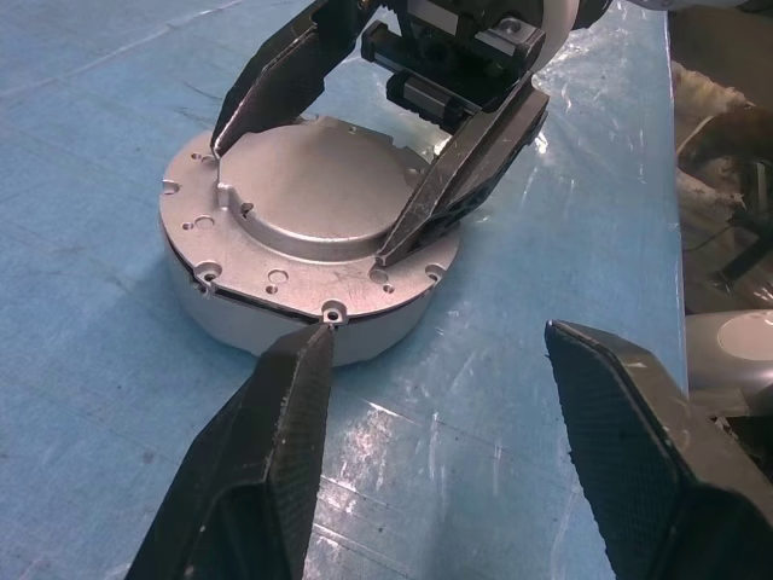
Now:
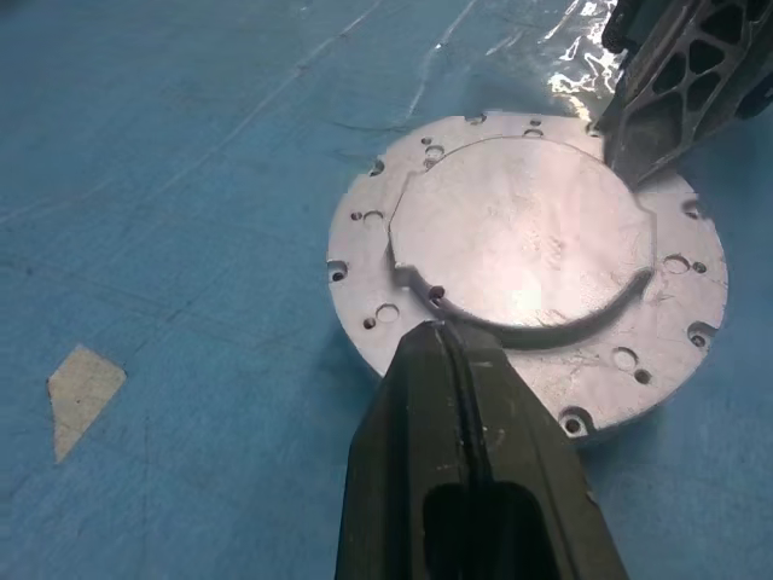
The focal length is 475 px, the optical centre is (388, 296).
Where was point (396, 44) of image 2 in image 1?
[266, 32]
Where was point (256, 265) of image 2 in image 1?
[73, 185]
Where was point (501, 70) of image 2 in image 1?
[348, 79]
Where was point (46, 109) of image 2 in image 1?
out of view
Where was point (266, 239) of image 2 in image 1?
[89, 166]
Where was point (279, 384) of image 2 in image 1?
[66, 285]
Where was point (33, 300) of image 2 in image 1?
out of view
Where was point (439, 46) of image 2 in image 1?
hidden
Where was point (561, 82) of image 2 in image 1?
hidden
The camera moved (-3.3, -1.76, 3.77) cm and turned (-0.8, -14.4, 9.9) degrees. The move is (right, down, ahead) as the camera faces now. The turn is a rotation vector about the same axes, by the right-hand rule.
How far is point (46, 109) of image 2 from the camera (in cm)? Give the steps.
Match in image 1: out of view, so can't triangulate
Depth: about 25.0 cm
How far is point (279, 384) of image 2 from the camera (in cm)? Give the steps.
Match in image 1: (66, 285)
Lens distortion: small
Corrected for the turn = (66, 285) rotated by (0.8, 14.4, -9.9) degrees = (219, 319)
Shift in y = 319 - 384 = -65 px
Pixels from centre = 319 - 296 = 23 px
Depth = (focal length * move down - pixels from centre * move ahead) / shift = (475 * (-1.76) - 23 * 3.77) / (-65) = (-836 - 86.71) / (-65) = -922.71 / (-65) = 14.2 cm
